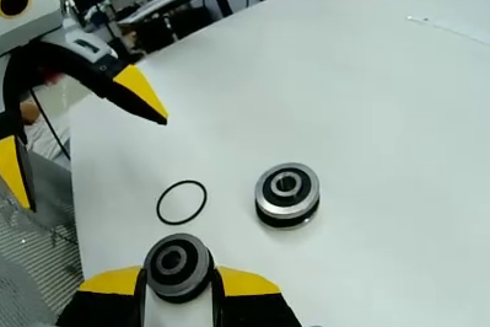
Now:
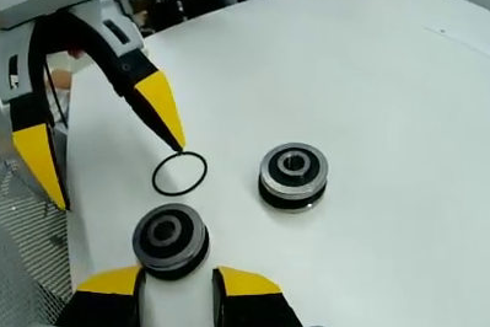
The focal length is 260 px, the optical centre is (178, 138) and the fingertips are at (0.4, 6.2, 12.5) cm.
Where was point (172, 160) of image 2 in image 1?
[174, 189]
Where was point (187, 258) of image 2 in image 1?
[193, 283]
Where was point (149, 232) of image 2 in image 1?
[157, 262]
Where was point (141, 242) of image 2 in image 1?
[151, 271]
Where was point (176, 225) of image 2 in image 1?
[181, 254]
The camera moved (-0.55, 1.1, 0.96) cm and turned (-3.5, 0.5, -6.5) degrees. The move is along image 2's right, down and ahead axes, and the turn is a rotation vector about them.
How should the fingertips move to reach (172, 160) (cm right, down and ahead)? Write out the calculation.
Same point in image 1: (174, 189)
Lens distortion: small
Without the rotation = (174, 189) rotated by (3.5, -0.5, 6.5) degrees = (167, 172)
Disparity in y = 172 - 160 = 12 px
Pixels from centre = 172 - 138 = 34 px
Depth = (focal length × move down - pixels from centre × move ahead) / disparity = (260 × 1.1 - 34 × 0.96) / 12 = (286 - 32.64) / 12 = 253.36 / 12 = 21.1 cm
Right of the camera = (x - centre x) × depth / focal length = (172 - 178) × 21.1 / 260 = -0.5 cm
Down from the camera = (y - centre y) × depth / focal length = (160 - 138) × 21.1 / 260 = 1.8 cm
From the fingertips = (right, down, depth) - fingertips = (-0.5, 1.8, 21.1) - (0.4, 6.2, 12.5) = (-0.9, -4.4, 8.6) cm
Is that point where the fingertips would close? no
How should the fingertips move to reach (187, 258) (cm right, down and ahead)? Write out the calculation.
Same point in image 1: (193, 283)
Lens distortion: large, but it has little effect on this depth
Without the rotation = (193, 283) rotated by (3.5, -0.5, 6.5) degrees = (175, 263)
Disparity in x = 175 - 187 = -12 px
Pixels from centre = 175 - 178 = -3 px
Depth = (focal length × move right - pixels from centre × move ahead) / disparity = (260 × (-0.55) - (-3) × 0.96) / (-12) = (-143 - (-2.88)) / (-12) = -140.12 / (-12) = 11.7 cm
Right of the camera ≈ 0.4 cm
Down from the camera ≈ 5.8 cm
From the fingertips = (right, down, depth) - fingertips = (0.4, 5.8, 11.7) - (0.4, 6.2, 12.5) = (0.0, -0.4, -0.8) cm
Is that point where the fingertips would close? yes
